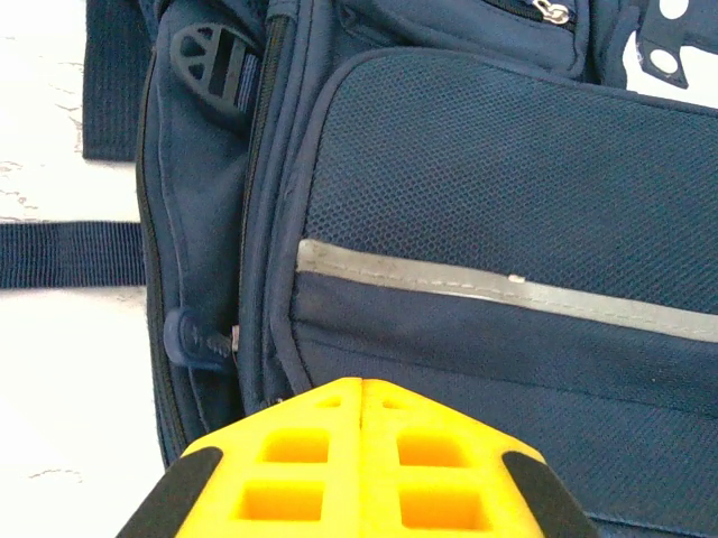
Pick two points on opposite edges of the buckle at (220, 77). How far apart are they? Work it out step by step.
True size ≈ 2.6 cm
Edges: (173, 71), (257, 83)
Apparent size = √((257 - 173)² + (83 - 71)²) = 85 px
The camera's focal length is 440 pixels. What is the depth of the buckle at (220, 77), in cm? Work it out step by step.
Distance = focal length · true size / apparent size = 440 · 2.6 / 85 = 13.5 cm
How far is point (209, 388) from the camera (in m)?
0.13
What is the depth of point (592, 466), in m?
0.12
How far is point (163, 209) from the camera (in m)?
0.13
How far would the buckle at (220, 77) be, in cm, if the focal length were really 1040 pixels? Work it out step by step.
Distance = focal length · true size / apparent size = 1040 · 2.6 / 85 = 31.8 cm
